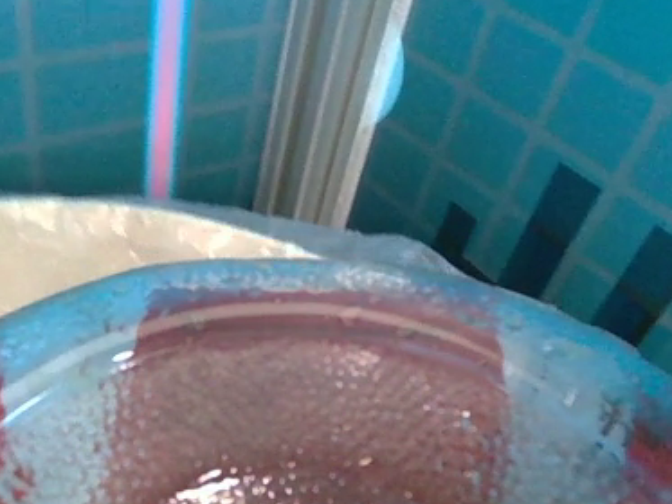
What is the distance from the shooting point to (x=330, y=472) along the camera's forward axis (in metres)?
0.119

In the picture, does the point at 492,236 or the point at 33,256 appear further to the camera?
the point at 492,236

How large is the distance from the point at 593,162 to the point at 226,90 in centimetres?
15.8

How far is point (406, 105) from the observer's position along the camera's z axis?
13.03 inches

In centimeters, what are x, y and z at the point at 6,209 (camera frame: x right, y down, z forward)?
(-9.3, -1.2, 19.3)

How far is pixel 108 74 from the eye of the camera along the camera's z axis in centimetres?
27.7

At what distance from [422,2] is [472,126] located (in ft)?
0.186

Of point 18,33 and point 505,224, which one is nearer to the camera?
point 18,33

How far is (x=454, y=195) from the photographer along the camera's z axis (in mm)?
326

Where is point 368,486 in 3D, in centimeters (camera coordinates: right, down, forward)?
(0.5, 4.0, 11.8)

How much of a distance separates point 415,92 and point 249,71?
0.076m

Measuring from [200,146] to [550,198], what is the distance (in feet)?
0.516

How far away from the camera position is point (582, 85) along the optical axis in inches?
10.52

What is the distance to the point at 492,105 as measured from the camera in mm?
298

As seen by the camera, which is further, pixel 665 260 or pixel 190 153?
pixel 190 153

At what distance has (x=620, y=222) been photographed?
27.2 centimetres

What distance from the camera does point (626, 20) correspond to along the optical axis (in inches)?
9.81

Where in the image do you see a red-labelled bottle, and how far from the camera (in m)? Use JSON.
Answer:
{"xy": [310, 481], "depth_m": 0.118}
